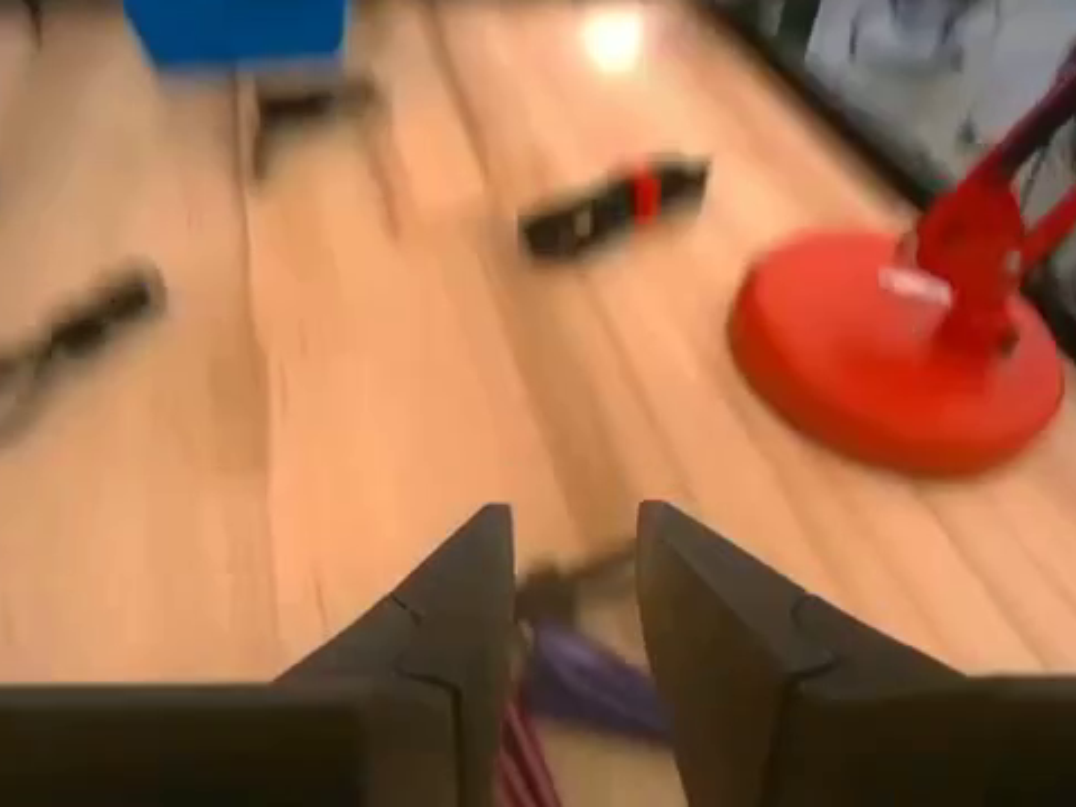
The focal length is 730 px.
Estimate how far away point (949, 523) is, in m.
0.292
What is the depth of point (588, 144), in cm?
46.5
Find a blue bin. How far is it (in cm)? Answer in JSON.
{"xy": [220, 34], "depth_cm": 47.4}
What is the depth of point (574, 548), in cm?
27.3
